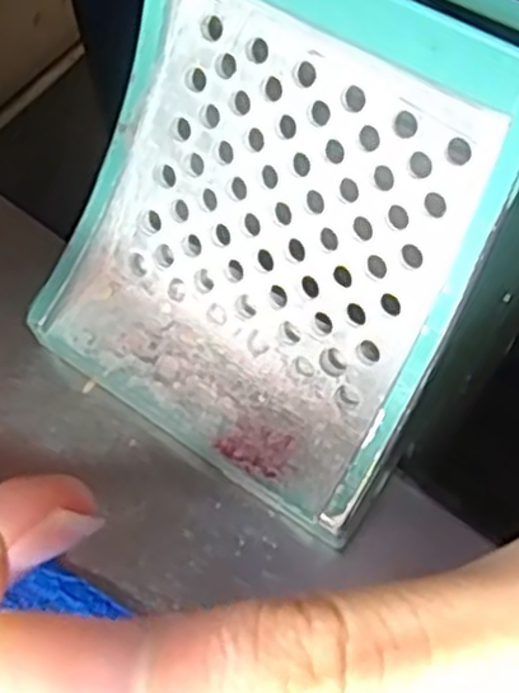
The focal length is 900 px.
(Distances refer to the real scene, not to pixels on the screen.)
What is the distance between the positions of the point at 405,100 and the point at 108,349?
0.075 m

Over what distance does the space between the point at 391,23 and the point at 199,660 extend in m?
0.090

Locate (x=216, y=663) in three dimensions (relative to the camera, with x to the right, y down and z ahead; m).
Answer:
(-0.003, 0.026, 0.080)

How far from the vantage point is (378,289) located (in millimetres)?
155

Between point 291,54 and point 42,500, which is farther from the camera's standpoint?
point 291,54

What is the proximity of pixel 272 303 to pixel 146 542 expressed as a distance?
48mm

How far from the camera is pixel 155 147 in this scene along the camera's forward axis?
16.8cm

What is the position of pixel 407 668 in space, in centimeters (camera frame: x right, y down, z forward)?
(1.2, 2.6, 7.8)

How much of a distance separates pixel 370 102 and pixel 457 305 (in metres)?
0.036

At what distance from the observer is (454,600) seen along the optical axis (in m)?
0.082

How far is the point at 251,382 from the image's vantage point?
0.170 m

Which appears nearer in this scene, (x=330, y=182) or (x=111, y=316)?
(x=330, y=182)

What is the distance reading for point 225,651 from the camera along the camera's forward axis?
3.17 inches

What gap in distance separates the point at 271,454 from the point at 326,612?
81 mm

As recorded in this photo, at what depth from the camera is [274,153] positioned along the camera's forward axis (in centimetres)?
15.6

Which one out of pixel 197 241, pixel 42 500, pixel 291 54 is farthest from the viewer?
pixel 197 241

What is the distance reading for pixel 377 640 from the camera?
8.0 cm

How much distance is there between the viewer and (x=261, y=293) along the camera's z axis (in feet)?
0.547

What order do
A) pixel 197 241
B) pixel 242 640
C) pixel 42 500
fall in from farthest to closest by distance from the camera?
1. pixel 197 241
2. pixel 42 500
3. pixel 242 640

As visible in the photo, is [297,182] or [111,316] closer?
[297,182]

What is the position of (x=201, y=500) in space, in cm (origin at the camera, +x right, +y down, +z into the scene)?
(-1.0, 2.8, 17.2)

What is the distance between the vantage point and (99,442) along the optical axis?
177 millimetres
